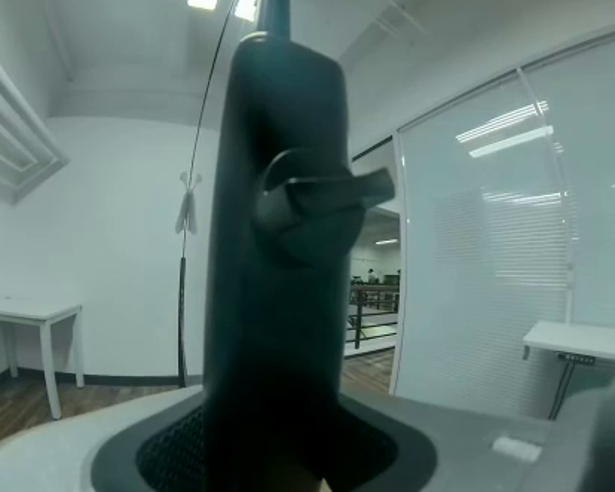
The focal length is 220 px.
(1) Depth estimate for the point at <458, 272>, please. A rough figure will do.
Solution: Approximately 147 cm.
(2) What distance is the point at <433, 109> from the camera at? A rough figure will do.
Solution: Approximately 167 cm.
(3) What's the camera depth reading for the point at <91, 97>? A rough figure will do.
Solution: Approximately 152 cm.
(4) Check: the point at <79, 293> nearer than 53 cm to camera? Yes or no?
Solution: No.
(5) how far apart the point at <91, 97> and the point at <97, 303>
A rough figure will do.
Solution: Approximately 221 cm.
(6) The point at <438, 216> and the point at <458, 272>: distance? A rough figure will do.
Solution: Approximately 44 cm.
